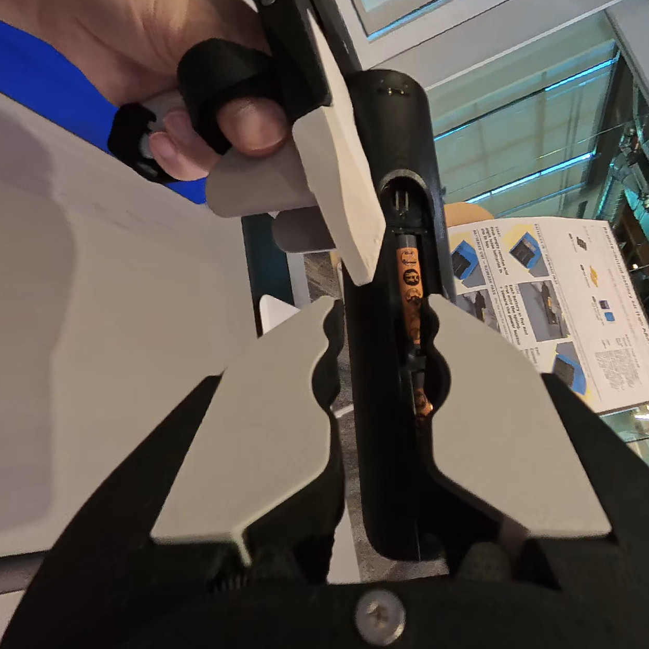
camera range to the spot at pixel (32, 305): 338 millimeters
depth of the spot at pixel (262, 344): 109 millimeters
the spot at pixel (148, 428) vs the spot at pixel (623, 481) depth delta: 327 millimeters
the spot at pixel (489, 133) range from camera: 4344 millimeters
